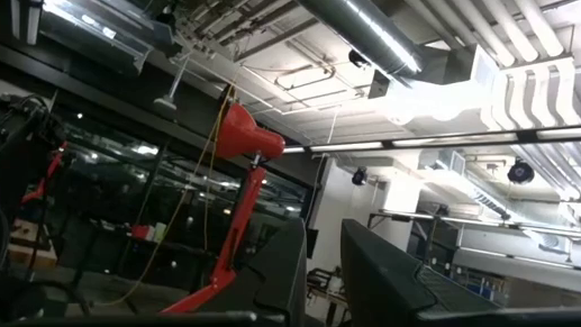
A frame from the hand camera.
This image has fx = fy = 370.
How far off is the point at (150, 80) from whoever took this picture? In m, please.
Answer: Somewhere near 4.738 metres.
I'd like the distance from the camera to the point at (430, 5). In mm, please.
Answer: It's about 2356 millimetres away.
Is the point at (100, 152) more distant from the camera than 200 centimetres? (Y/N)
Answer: Y
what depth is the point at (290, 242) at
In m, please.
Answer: The point at (290, 242) sits about 0.086 metres away.
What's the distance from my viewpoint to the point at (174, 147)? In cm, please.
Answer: About 476.0 centimetres from the camera.
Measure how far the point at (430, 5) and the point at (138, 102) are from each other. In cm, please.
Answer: The distance is about 362.8 centimetres.
